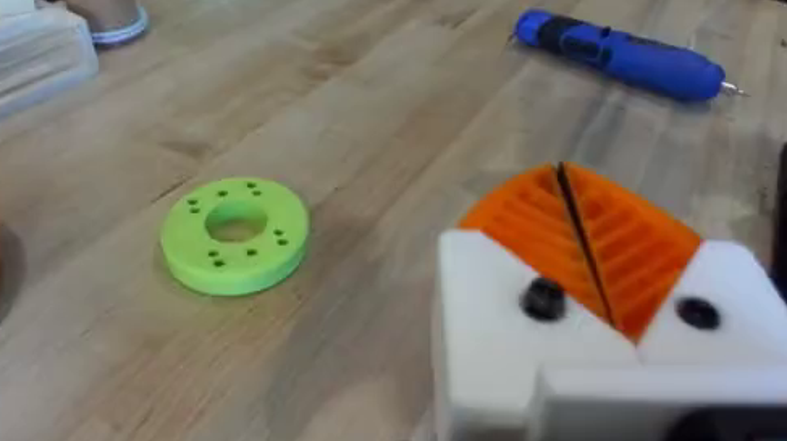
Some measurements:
How wide must the gripper open to fit around the screwdriver located at (x=619, y=52), in mm?
=> 44
If you measured the screwdriver located at (x=619, y=52) with a tape, what would you get along its longest side, in mm?
=> 203
How far into the scene is the screwdriver located at (x=619, y=52), counting from the camera, in mm?
=> 566
